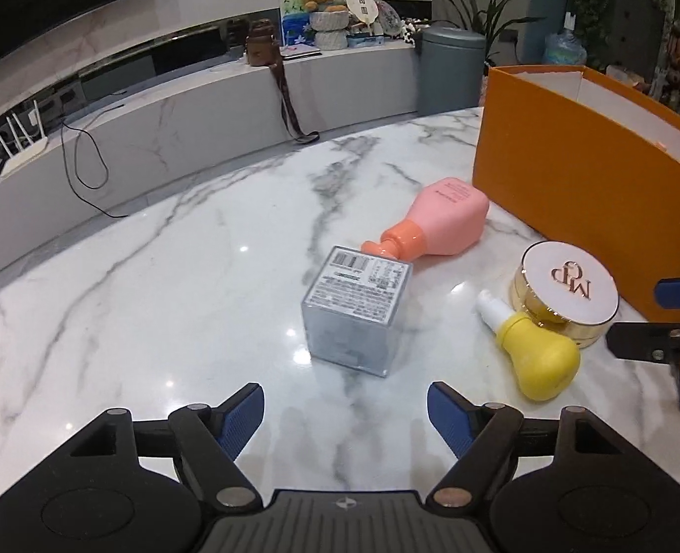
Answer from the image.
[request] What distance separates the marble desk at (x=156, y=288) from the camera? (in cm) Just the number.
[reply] 25.5
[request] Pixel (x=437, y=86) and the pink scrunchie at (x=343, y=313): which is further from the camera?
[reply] pink scrunchie not found
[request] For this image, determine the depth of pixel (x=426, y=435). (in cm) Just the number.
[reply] 17.1
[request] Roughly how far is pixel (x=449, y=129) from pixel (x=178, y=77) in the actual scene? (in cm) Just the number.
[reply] 117.9
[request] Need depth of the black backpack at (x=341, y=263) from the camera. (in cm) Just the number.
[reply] no black backpack in this image
